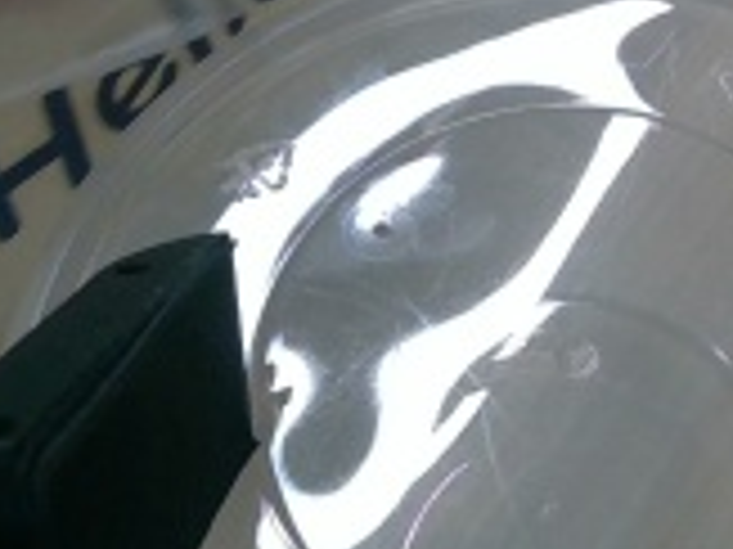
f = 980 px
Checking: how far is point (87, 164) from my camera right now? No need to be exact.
15 centimeters.
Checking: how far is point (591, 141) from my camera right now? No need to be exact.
17 centimeters.
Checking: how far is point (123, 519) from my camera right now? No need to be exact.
8 centimeters.
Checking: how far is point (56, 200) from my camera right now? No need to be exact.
16 centimeters.
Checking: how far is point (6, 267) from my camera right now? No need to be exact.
16 centimeters.
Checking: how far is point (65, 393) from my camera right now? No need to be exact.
7 centimeters.
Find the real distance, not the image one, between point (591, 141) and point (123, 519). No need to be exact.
12 centimeters.
